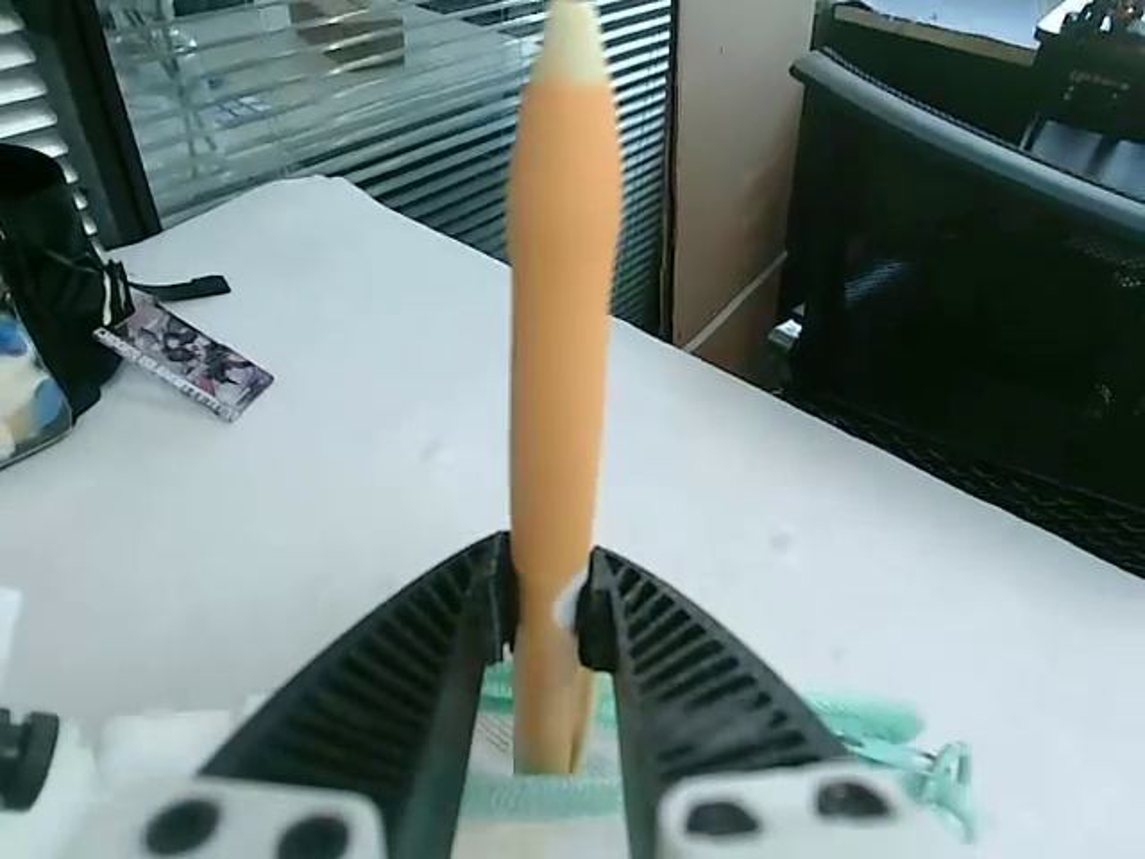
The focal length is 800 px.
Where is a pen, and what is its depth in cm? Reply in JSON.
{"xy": [562, 358], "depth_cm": 11.6}
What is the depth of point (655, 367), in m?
0.619
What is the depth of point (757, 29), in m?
1.213
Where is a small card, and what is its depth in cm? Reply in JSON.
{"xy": [186, 348], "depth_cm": 54.7}
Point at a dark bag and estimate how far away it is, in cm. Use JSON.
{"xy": [47, 271], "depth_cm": 48.7}
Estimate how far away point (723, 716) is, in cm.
9.3
